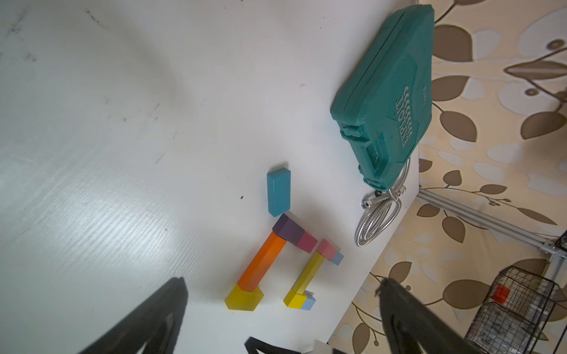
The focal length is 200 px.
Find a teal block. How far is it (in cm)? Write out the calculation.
Position in the image: (278, 177)
Endpoints: (278, 169), (278, 214)
Span in pixels = 214 - 169 = 45 px
True span ~ 6.2 cm
Depth = focal length * true span / span in pixels = 200 * 6.2 / 45 = 27.6 cm
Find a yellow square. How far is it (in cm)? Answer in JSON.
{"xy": [294, 300], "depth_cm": 40.6}
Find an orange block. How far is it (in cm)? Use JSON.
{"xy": [249, 282], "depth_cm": 29.1}
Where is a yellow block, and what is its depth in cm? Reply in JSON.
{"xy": [241, 300], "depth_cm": 29.3}
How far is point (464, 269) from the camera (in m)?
0.705
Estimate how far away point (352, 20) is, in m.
0.253
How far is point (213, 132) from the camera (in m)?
0.192
